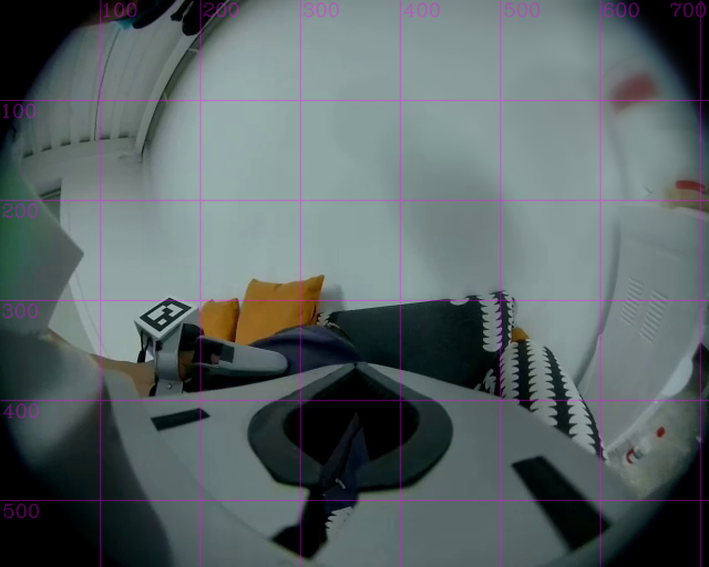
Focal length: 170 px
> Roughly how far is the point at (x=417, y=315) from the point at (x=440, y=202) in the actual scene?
28.1 centimetres
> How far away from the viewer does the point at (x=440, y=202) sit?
33.9 centimetres
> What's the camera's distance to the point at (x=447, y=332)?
36.5 centimetres
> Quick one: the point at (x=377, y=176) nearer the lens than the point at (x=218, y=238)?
yes
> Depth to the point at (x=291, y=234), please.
50.7 centimetres
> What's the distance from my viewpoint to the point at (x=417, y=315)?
41.3 centimetres
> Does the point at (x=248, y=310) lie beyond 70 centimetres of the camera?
no
